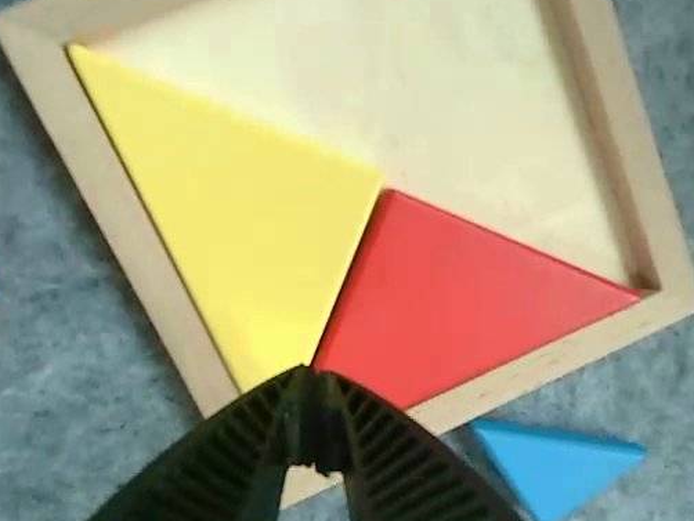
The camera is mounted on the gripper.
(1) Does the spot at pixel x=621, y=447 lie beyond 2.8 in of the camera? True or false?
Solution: True.
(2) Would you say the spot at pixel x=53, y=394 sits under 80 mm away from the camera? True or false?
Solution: False.
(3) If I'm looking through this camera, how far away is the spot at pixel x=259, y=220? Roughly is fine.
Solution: I'd estimate 13 cm.
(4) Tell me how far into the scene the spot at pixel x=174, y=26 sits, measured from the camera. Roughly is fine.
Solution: The depth is 13 cm.
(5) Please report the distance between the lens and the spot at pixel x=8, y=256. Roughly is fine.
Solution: 14 cm or so.
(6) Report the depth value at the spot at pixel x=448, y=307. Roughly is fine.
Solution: Roughly 14 cm from the viewpoint.
